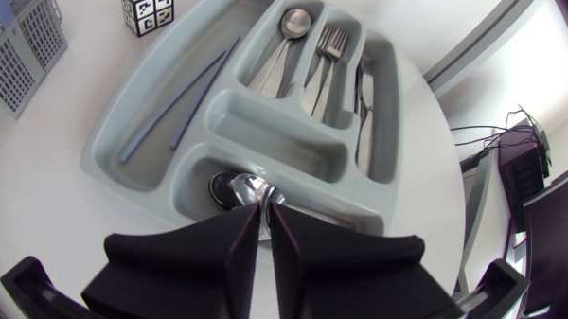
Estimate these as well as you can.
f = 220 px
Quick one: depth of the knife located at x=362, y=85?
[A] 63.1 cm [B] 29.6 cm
[B] 29.6 cm
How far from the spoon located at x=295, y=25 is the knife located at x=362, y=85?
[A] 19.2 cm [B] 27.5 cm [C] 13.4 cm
[C] 13.4 cm
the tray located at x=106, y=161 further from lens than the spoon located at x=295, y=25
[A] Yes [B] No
[B] No
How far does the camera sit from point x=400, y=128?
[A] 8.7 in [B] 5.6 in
[A] 8.7 in
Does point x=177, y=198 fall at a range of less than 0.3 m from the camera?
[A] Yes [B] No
[A] Yes
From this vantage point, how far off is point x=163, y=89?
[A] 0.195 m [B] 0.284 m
[A] 0.195 m
